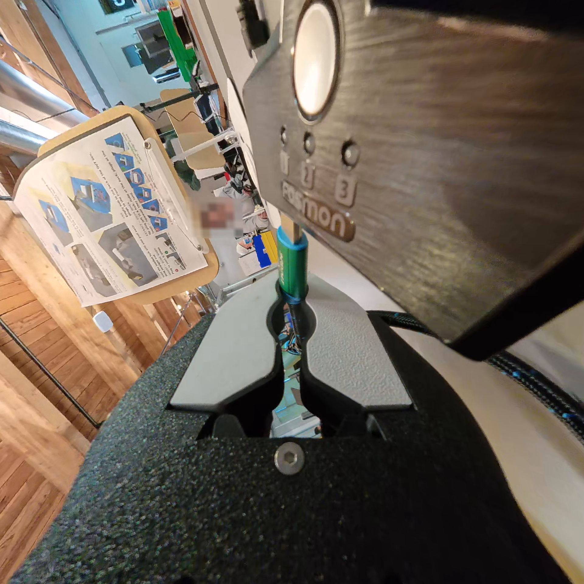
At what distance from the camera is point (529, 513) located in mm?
113

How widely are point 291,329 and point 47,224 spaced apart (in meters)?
3.487

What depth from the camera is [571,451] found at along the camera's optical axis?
8.0 cm

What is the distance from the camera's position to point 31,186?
0.480 metres

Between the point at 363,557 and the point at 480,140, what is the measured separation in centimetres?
5.9

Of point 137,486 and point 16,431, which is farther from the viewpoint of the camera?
point 16,431

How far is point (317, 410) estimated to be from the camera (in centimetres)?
7.4

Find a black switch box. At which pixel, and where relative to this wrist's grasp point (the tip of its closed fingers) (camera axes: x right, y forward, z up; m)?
(411, 142), offset (0.016, -0.114, 0.009)

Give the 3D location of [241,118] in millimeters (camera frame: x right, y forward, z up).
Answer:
(-77, 370, 262)

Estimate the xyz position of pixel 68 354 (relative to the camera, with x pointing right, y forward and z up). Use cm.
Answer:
(-273.3, 299.7, -76.5)

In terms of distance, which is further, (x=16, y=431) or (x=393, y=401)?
(x=16, y=431)

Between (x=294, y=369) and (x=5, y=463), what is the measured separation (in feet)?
12.043

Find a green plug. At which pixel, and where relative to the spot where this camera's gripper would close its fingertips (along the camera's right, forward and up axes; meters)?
[292,262], offset (0.001, -0.050, 0.001)

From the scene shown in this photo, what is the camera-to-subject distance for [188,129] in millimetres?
1713

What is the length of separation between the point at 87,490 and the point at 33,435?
3214 millimetres

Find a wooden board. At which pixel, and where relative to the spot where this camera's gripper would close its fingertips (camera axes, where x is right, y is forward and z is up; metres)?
[209, 266], offset (-0.174, 0.377, 0.045)

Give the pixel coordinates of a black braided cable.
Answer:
[537,388]

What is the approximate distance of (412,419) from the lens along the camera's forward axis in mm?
60

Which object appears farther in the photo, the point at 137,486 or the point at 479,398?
the point at 479,398

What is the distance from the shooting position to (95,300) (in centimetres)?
60.7

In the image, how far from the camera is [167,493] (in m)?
0.045
